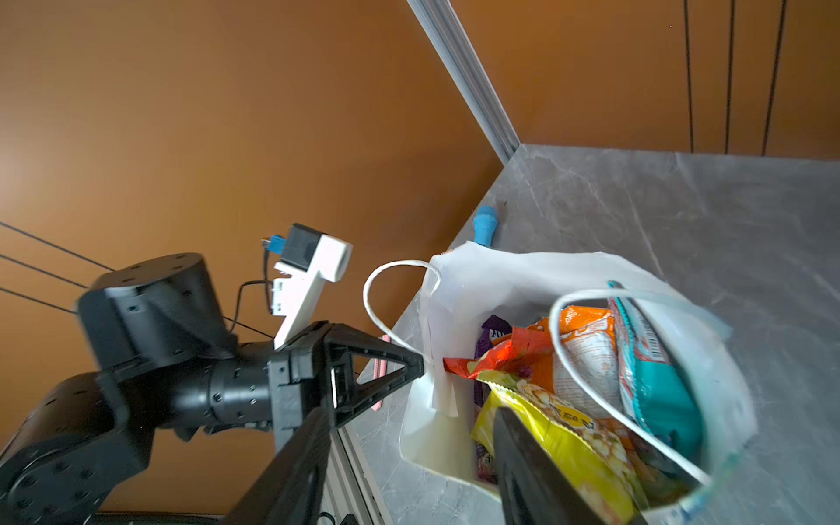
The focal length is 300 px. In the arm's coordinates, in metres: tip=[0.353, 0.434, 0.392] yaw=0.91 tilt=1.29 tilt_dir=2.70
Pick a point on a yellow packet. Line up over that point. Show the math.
Yellow packet: at (559, 432)
Where the gripper would land: (624, 507)
Offset right in the image: about 0.009 m (as if seen from straight overhead; perspective puts the point's pixel left of the landing spot)
Offset up in the image: about 0.025 m
Image right, in the arm's axes = (cos(yaw), sin(yaw)) = (cos(0.91), sin(0.91)) = (0.614, 0.790)
Image up, in the arm's axes = (-sin(yaw), cos(yaw)) = (-0.790, 0.614)
Move = offset right * image right + offset up * image up = 0.009 * (0.614, 0.790) + 0.025 * (-0.790, 0.614) = (-0.014, 0.022) m
Goal = tip + move = (0.353, 0.434) + (-0.014, 0.022) = (0.339, 0.456) m
Distance to move = sqrt((-0.014)^2 + 0.022^2) = 0.026 m
Lined up to begin with (within 0.02 m)? 0.026 >= 0.02, so no
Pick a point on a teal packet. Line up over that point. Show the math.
Teal packet: at (654, 377)
Where the gripper would land: (624, 507)
Offset right in the image: about 0.075 m
Offset up in the image: about 0.055 m
Image right, in the arm's axes = (cos(yaw), sin(yaw)) = (cos(0.91), sin(0.91)) = (0.614, 0.790)
Image up, in the arm's axes = (-sin(yaw), cos(yaw)) = (-0.790, 0.614)
Move = offset right * image right + offset up * image up = 0.075 * (0.614, 0.790) + 0.055 * (-0.790, 0.614) = (0.003, 0.093) m
Goal = tip + move = (0.353, 0.434) + (0.003, 0.093) = (0.356, 0.527) m
Distance to move = sqrt(0.003^2 + 0.093^2) = 0.093 m
Lined up to begin with (within 0.02 m)? 0.093 >= 0.02, so no
